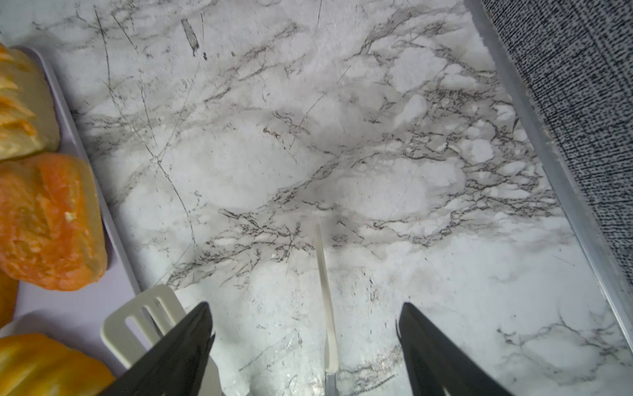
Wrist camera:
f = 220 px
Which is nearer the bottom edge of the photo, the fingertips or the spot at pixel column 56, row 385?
The spot at pixel column 56, row 385.
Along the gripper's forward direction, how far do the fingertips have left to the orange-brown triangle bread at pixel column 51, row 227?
Approximately 8.6cm.
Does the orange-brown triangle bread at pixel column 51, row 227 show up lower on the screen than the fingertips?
No.
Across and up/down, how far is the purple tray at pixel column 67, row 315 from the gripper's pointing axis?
21.4cm left and 9.6cm down.
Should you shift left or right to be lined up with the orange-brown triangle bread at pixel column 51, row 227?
Left.
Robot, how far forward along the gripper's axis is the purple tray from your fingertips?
Approximately 7.0cm.
